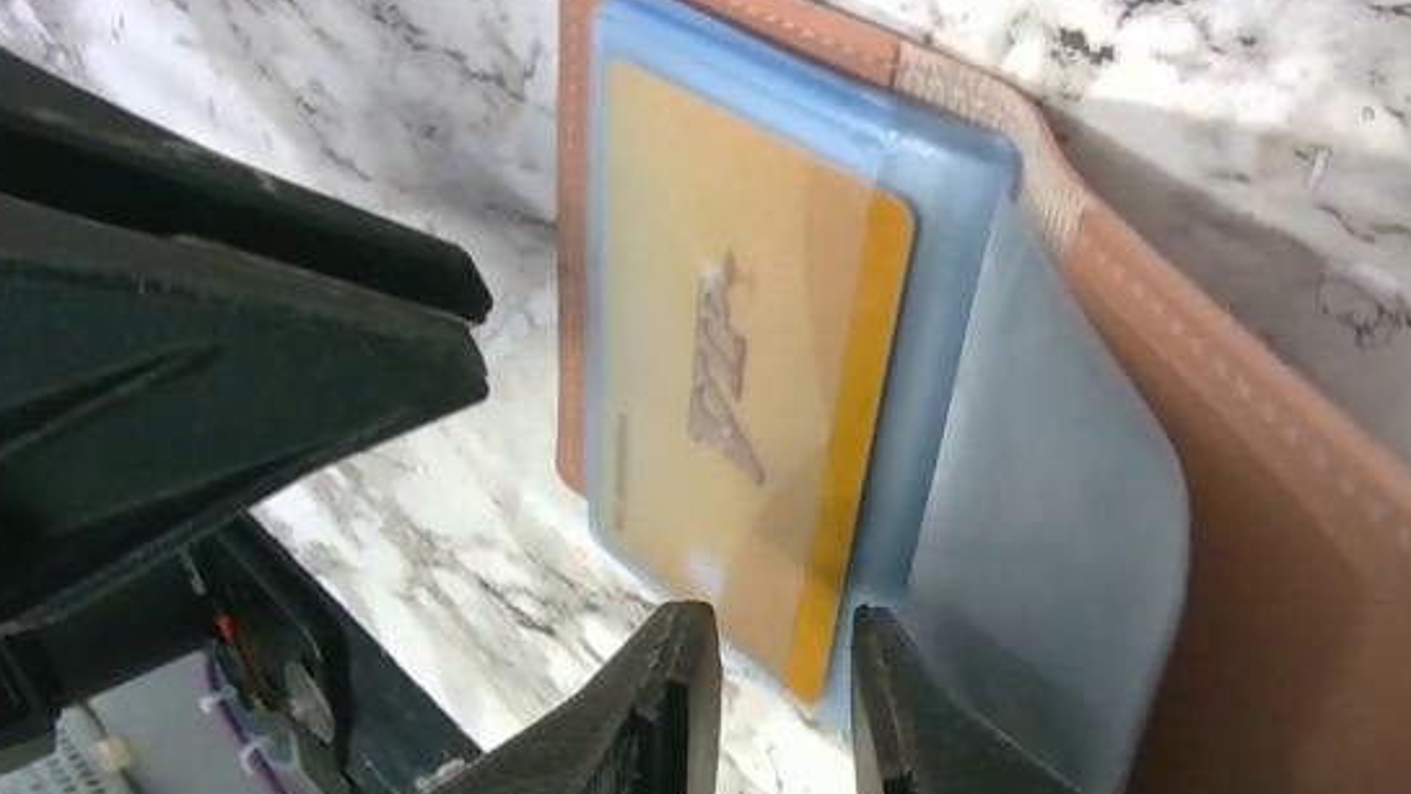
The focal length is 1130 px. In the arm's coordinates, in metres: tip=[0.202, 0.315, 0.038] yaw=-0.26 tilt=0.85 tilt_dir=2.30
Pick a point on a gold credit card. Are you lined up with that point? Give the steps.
Gold credit card: pixel (756, 245)
Spot straight below the gripper: (907, 557)
Error right in the picture ~ -0.013 m
Error up in the picture ~ 0.047 m
Picture right, in the arm's axes = (cos(yaw), sin(yaw)) = (cos(-0.26), sin(-0.26)) = (0.966, -0.257)
Picture up, in the arm's axes = (-sin(yaw), cos(yaw)) = (0.257, 0.966)
Move = error right * picture right + error up * picture up = -0.013 * (0.966, -0.257) + 0.047 * (0.257, 0.966) = (0.000, 0.049) m
Goal = tip + move = (0.202, 0.315) + (0.000, 0.049) = (0.202, 0.364) m
Distance to move = sqrt(0.000**2 + 0.049**2) = 0.049 m
Lined up (within 0.02 m)? 0.049 >= 0.02, so no
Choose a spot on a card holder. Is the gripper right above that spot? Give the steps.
Card holder: pixel (1375, 668)
Spot straight below the gripper: (907, 557)
Error right in the picture ~ 0.068 m
Error up in the picture ~ 0.018 m, after correcting for the viewing angle (in raw pixels, the point is below the landing spot)
Picture right, in the arm's axes = (cos(yaw), sin(yaw)) = (cos(-0.26), sin(-0.26)) = (0.966, -0.257)
Picture up, in the arm's axes = (-sin(yaw), cos(yaw)) = (0.257, 0.966)
Move = error right * picture right + error up * picture up = 0.068 * (0.966, -0.257) + 0.018 * (0.257, 0.966) = (0.070, 0.000) m
Goal = tip + move = (0.202, 0.315) + (0.070, 0.000) = (0.272, 0.315) m
Distance to move = sqrt(0.070**2 + 0.000**2) = 0.070 m
Lined up (within 0.02 m)? 0.070 >= 0.02, so no
